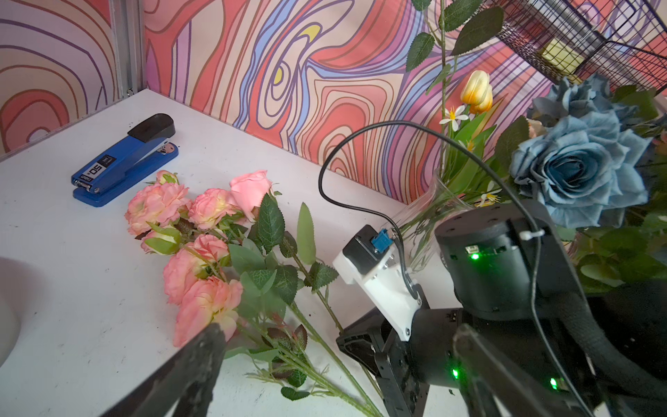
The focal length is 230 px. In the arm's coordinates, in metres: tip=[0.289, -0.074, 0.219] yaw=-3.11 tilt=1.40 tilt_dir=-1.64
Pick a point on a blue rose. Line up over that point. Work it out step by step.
Blue rose: pixel (573, 167)
Going straight down, the gripper lands: below the image
Offset right in the image ≈ 0.175 m
Offset up in the image ≈ 0.125 m
Image right, in the arm's axes = (cos(yaw), sin(yaw)) = (cos(-3.11), sin(-3.11)) = (-1.000, -0.032)
Image up, in the arm's axes = (-sin(yaw), cos(yaw)) = (0.032, -1.000)
Move = offset right × image right + offset up × image up = 0.175 × (-1.000, -0.032) + 0.125 × (0.032, -1.000) = (-0.171, -0.131) m
New position = tip + move = (0.289, -0.074) + (-0.171, -0.131) = (0.118, -0.205) m
Length of the move = √((-0.171)² + (-0.131)²) = 0.215 m
Lined up before the move (within 0.02 m)? 0.215 ≥ 0.02, so no
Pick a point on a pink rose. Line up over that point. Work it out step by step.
Pink rose: pixel (212, 300)
Going straight down, the gripper lands: below the image
Offset right in the image ≈ -0.054 m
Offset up in the image ≈ 0.077 m
Image right, in the arm's axes = (cos(yaw), sin(yaw)) = (cos(-3.11), sin(-3.11)) = (-1.000, -0.032)
Image up, in the arm's axes = (-sin(yaw), cos(yaw)) = (0.032, -1.000)
Move = offset right × image right + offset up × image up = -0.054 × (-1.000, -0.032) + 0.077 × (0.032, -1.000) = (0.056, -0.075) m
New position = tip + move = (0.289, -0.074) + (0.056, -0.075) = (0.345, -0.149) m
Length of the move = √(0.056² + (-0.075)²) = 0.094 m
Lined up before the move (within 0.02 m)? 0.094 ≥ 0.02, so no
